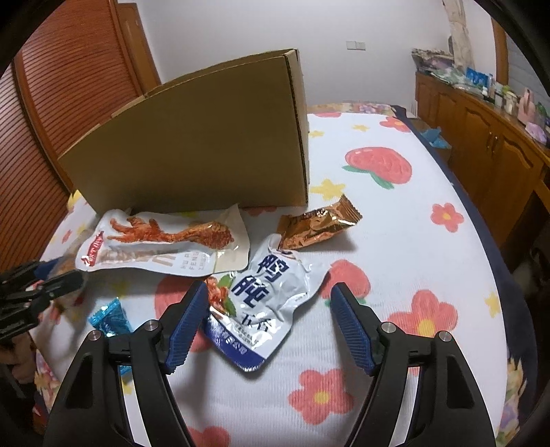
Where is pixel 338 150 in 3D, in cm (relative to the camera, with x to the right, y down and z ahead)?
(8.2, -9.3, 23.2)

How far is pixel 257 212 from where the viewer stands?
18.7cm

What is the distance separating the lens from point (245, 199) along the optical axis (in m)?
0.183

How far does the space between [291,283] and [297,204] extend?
0.259 feet

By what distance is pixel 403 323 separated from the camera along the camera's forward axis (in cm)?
10.0

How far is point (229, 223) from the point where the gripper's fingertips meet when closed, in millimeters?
61

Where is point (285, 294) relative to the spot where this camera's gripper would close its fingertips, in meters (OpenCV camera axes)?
(0.008, 0.003, -0.009)

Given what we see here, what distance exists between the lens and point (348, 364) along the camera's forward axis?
0.094m

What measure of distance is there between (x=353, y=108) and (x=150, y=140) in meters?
1.253

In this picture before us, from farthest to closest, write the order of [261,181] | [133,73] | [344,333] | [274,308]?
[133,73] → [261,181] → [274,308] → [344,333]

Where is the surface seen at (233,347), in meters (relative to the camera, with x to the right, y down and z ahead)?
(-0.020, 0.067, 0.104)

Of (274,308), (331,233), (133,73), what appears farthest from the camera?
(133,73)

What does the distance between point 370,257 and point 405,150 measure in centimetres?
17.0

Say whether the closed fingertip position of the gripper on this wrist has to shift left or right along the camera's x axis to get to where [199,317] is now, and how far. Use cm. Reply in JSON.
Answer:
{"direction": "left", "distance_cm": 3.8}

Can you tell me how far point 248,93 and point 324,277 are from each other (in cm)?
12.6

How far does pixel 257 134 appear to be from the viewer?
0.431ft

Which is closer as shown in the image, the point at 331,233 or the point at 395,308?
the point at 395,308

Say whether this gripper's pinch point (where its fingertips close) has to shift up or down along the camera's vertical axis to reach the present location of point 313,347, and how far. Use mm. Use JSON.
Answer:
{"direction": "down", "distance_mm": 32}

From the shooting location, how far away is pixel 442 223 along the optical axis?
0.442 feet

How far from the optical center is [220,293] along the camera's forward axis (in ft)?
0.407

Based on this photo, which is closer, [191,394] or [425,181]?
[191,394]

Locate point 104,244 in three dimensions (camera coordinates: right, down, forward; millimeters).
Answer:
(-161, 16, 160)

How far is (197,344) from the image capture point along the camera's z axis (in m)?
0.118

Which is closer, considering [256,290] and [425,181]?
[256,290]

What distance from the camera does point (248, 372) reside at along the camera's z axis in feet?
0.334

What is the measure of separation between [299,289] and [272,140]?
9.7 cm
